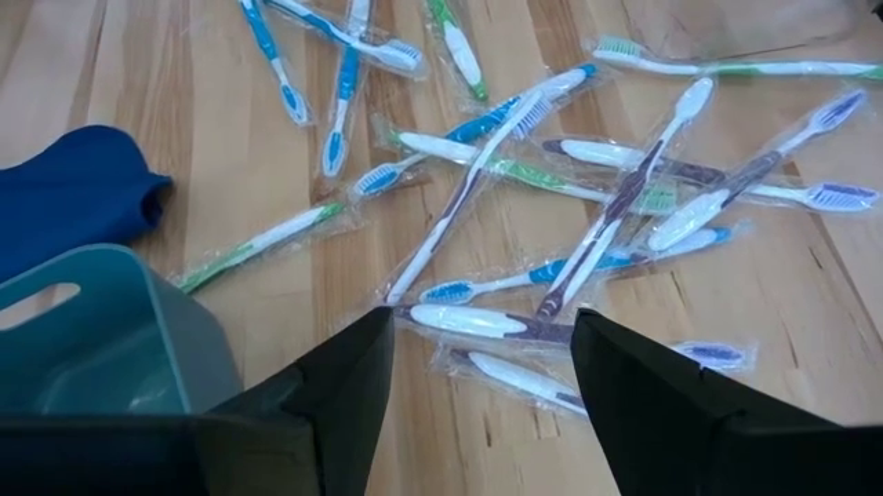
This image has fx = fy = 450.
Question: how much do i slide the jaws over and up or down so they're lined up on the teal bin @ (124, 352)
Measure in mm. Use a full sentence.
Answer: In the plane normal to the approach direction, the tool must move to align with the teal bin by 205 mm left and 99 mm down.

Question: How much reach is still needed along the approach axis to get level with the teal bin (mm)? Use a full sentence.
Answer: The approach-axis offset between the TCP and the teal bin is 137 mm.

